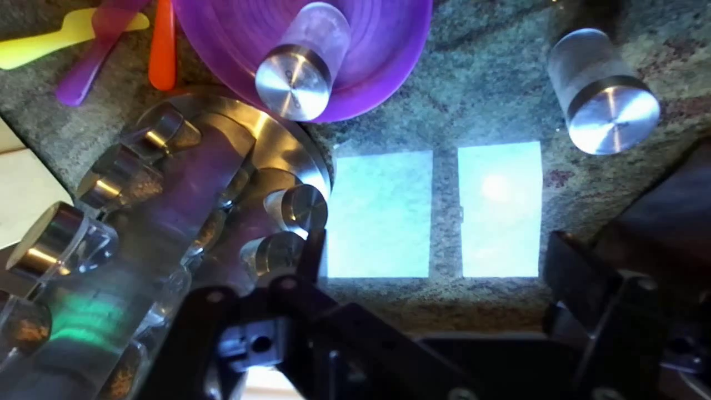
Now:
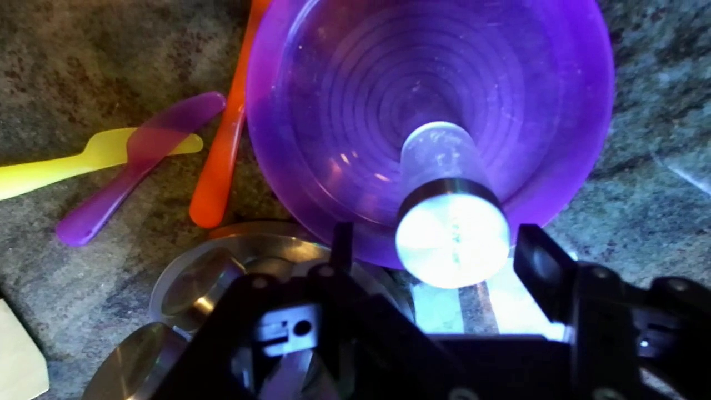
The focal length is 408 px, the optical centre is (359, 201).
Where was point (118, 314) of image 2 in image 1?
hidden
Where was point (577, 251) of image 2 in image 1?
[438, 109]
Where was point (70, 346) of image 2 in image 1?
hidden
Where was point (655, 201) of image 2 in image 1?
[490, 68]
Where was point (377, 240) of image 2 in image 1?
hidden
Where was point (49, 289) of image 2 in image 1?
[62, 141]
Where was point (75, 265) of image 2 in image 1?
[76, 122]
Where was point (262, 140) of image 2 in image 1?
[188, 18]
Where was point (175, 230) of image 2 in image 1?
[142, 93]
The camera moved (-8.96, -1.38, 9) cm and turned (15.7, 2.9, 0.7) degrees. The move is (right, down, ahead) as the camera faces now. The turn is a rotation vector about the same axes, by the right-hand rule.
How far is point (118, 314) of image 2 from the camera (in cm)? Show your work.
In image 1: hidden, so can't triangulate
Depth by eye ≈ 34.2 cm
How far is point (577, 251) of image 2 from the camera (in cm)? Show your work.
In image 1: (438, 109)
Lens distortion: small
Without the rotation = (438, 109) rotated by (-15.7, -2.9, -0.7) degrees = (415, 222)
Shift in x = 415 - 577 = -162 px
Pixels from centre = 415 - 359 = 56 px
Depth = (focal length · move right - pixels from centre · move ahead) / shift = (408 · (-8.96) - 56 · 9) / (-162) = (-3655.68 - 504) / (-162) = -4159.68 / (-162) = 25.7 cm
